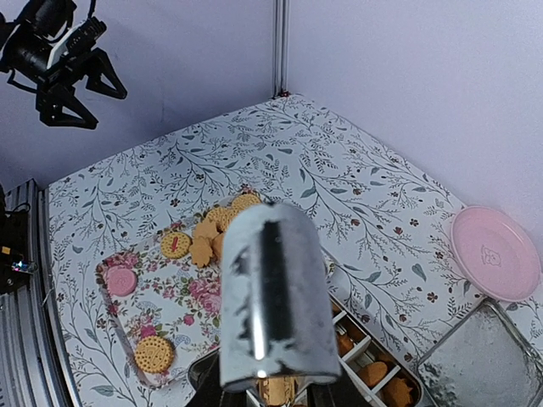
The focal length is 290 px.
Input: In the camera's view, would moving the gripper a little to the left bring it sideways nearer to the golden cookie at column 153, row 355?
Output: yes
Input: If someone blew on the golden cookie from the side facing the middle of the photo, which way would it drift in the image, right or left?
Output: left
